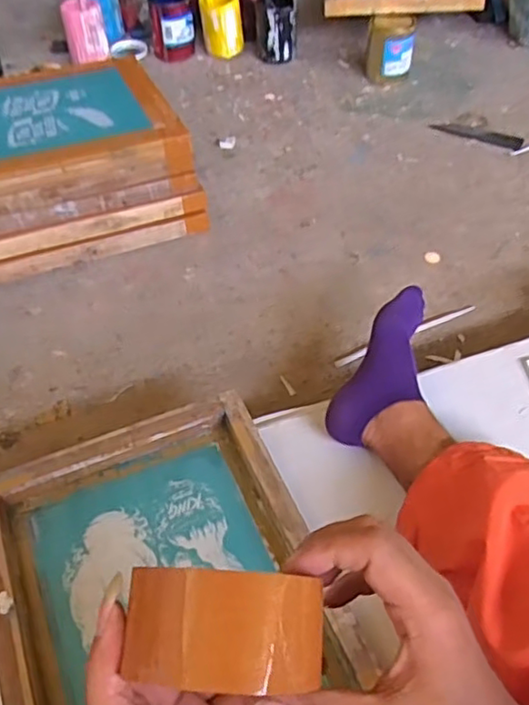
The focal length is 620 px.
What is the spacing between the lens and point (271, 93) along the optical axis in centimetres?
146.9

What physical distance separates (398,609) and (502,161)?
3.990 feet

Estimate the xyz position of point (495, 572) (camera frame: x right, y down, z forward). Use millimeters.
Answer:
(218, 208, 580)

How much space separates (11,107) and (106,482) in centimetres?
70.7

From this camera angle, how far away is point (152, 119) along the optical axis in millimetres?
1081

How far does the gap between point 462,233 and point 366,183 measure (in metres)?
0.231

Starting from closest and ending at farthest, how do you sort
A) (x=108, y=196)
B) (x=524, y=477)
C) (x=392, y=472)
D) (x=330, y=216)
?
(x=524, y=477) < (x=392, y=472) < (x=108, y=196) < (x=330, y=216)

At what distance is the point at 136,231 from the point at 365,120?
1.980ft

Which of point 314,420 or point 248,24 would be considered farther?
point 248,24

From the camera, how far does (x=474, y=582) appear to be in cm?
58.9

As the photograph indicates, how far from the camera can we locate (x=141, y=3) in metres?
1.632

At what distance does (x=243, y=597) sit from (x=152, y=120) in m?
0.959

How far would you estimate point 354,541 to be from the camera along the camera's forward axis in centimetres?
30.0

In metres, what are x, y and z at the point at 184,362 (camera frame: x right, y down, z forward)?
(-0.129, 0.016, 1.004)

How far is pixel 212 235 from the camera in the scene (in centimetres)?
118.1

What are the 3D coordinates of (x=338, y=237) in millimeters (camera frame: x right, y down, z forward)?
(139, -215, 1176)

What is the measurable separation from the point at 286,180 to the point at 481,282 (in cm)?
44.7

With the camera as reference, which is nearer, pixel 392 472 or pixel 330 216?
pixel 392 472

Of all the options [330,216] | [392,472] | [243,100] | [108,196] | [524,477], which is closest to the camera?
[524,477]

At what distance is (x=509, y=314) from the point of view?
3.431 feet

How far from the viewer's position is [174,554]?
0.727 metres

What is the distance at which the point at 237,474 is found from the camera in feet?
2.588

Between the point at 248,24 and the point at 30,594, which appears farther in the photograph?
the point at 248,24
